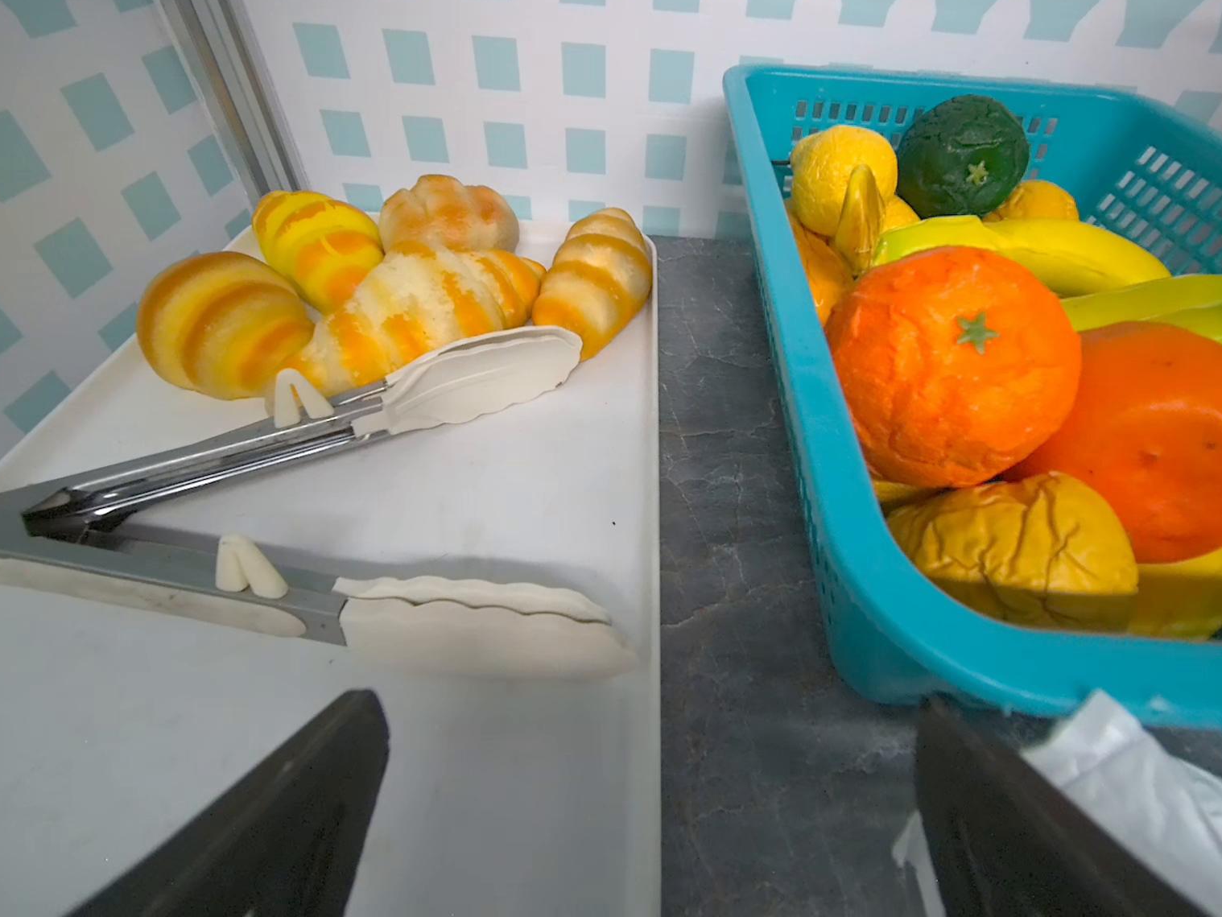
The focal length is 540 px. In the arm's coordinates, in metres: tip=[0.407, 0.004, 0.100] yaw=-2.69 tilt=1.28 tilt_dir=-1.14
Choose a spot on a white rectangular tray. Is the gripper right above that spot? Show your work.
White rectangular tray: pixel (63, 720)
Spot straight below the gripper: (623, 846)
Gap right in the picture ≈ -0.175 m
Gap up in the picture ≈ 0.031 m
Picture right, in the arm's axes = (cos(yaw), sin(yaw)) = (cos(-2.69), sin(-2.69)) = (-0.900, -0.436)
Picture up, in the arm's axes = (-sin(yaw), cos(yaw)) = (0.436, -0.900)
Move = gap right * picture right + gap up * picture up = -0.175 * (-0.900, -0.436) + 0.031 * (0.436, -0.900) = (0.171, 0.048) m
New position = tip + move = (0.407, 0.004) + (0.171, 0.048) = (0.578, 0.052) m
Length of the move = sqrt(0.171^2 + 0.048^2) = 0.178 m
Lined up (within 0.02 m)? 0.178 >= 0.02, so no
